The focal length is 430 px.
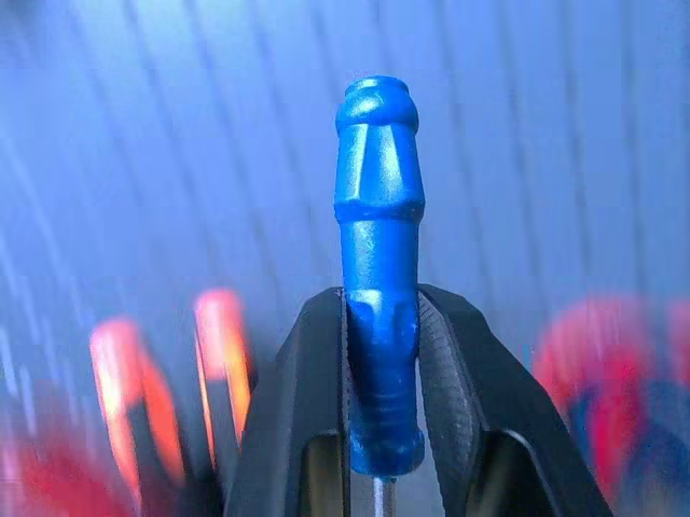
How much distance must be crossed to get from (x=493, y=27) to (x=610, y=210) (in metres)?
0.102

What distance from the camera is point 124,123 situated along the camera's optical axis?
0.656 feet

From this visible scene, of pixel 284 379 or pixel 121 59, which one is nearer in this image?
pixel 284 379

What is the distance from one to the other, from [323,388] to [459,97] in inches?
6.75

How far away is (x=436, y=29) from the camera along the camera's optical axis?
193 mm

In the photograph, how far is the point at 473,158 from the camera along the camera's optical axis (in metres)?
0.199

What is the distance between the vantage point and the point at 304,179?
206 mm

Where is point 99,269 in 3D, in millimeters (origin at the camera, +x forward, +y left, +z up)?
(211, 123, -5)

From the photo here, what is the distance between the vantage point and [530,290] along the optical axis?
205mm

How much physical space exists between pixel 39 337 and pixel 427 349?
0.708 ft

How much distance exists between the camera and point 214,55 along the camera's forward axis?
0.196 m

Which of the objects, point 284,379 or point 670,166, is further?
point 670,166

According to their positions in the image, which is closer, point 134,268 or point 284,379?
point 284,379

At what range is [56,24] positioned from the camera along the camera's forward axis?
190mm

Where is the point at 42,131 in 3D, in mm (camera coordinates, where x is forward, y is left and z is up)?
(199, 144, 61)

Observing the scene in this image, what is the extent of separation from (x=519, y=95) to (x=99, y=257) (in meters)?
0.216

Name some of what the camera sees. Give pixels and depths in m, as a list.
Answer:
- blue screwdriver (377, 270): 0.091 m

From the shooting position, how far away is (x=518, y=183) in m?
0.199
